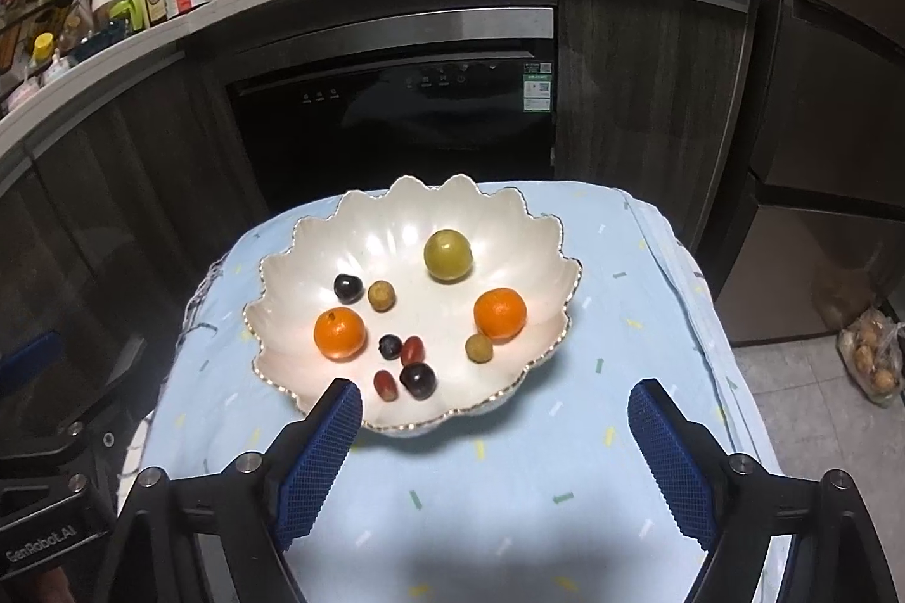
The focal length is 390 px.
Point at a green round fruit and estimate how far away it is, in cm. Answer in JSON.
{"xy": [448, 253], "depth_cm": 35.7}
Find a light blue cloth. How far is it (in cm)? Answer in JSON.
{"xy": [521, 500], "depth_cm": 23.2}
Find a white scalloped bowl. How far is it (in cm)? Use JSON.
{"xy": [502, 229], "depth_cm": 38.5}
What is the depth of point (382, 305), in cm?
34.5
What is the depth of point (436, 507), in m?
0.231
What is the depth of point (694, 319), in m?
0.327
